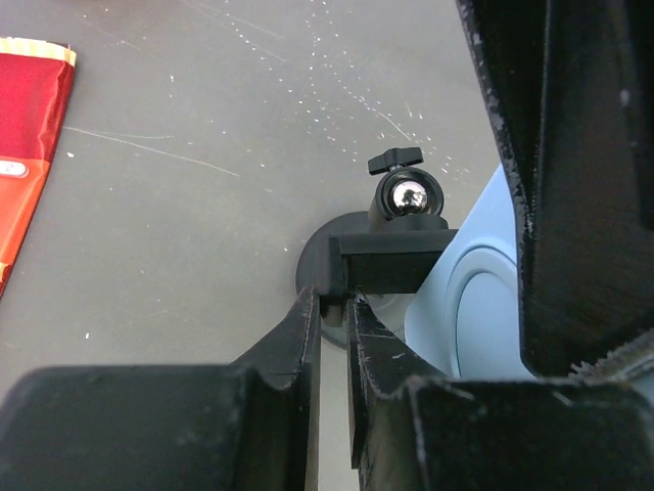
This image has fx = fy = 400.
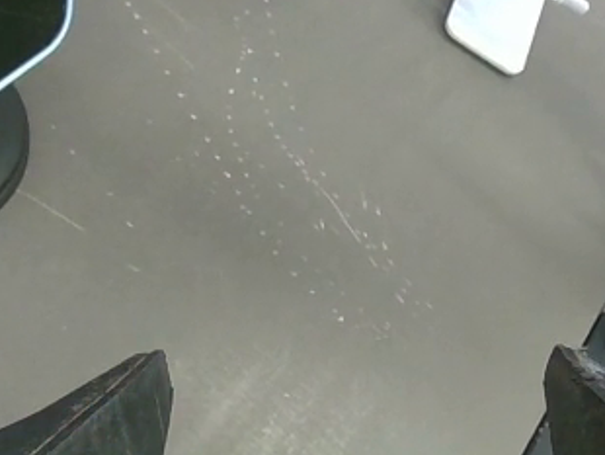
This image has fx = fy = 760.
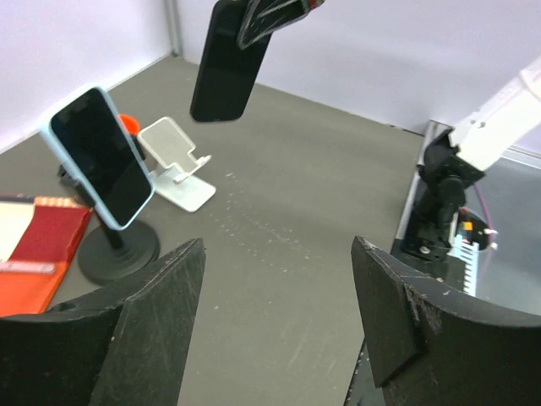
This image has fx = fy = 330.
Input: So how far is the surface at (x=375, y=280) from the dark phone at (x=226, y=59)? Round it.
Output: 13 in
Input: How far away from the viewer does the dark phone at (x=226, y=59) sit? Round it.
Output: 14 in
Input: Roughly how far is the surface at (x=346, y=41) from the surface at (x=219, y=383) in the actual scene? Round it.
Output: 28 in
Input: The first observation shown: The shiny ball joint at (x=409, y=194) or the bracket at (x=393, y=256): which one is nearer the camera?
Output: the bracket
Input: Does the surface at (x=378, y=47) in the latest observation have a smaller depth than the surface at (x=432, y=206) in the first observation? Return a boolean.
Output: false
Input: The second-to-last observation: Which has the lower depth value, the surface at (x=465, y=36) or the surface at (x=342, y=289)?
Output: the surface at (x=342, y=289)
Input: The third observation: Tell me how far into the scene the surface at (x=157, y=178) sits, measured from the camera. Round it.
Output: 23 in
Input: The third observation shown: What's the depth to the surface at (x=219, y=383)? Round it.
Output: 15 in
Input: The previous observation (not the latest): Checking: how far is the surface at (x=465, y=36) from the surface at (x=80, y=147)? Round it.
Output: 11 in
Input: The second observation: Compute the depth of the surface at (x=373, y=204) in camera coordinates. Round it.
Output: 18 in
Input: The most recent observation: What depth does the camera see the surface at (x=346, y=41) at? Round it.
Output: 29 in
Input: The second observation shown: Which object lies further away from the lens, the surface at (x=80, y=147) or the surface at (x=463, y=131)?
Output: the surface at (x=463, y=131)
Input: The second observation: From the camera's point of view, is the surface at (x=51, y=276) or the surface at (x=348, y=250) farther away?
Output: the surface at (x=348, y=250)
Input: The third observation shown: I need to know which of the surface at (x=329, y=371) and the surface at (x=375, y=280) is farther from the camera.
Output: the surface at (x=329, y=371)
